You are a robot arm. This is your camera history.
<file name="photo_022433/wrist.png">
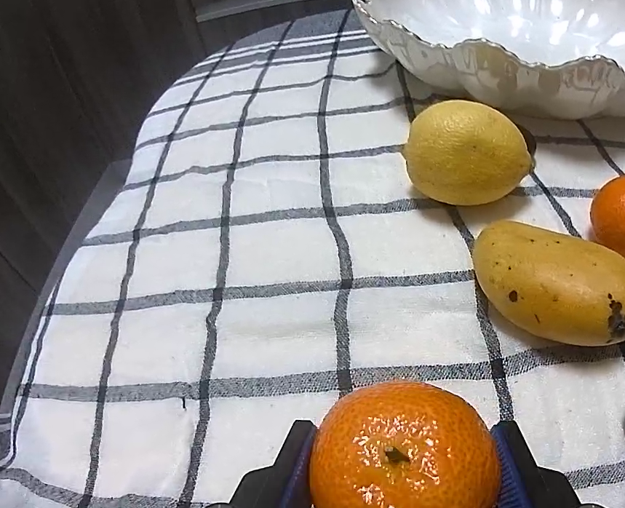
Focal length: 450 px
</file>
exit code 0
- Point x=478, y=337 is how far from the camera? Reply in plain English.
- About 17.3 cm.
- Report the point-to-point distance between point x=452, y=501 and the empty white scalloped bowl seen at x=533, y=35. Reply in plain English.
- Around 42.5 cm.
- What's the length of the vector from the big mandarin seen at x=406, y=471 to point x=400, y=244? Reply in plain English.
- Just about 14.6 cm.
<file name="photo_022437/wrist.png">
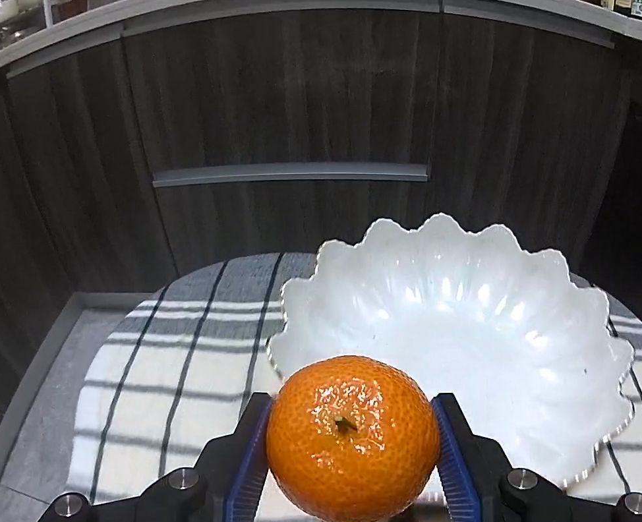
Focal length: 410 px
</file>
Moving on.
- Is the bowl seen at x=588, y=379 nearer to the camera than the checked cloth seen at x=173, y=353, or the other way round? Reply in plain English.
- Closer: the bowl
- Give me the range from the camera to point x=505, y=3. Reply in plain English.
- That's 55.8 cm.
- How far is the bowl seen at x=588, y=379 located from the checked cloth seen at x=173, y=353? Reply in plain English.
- Straight line: 37.4 cm.
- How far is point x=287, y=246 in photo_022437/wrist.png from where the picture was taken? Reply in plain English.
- Around 92.0 cm.
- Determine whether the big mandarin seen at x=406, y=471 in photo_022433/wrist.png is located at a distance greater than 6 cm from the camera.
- Yes.
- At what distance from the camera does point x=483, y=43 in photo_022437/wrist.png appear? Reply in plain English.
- 61.5 cm.
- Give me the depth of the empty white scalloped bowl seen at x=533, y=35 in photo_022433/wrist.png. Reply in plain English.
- The empty white scalloped bowl seen at x=533, y=35 in photo_022433/wrist.png sits about 35.8 cm away.
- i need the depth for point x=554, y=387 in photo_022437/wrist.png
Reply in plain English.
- It's roughly 29.3 cm from the lens.
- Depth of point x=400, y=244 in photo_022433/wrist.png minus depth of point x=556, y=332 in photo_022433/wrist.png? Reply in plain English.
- By about 7.3 cm.
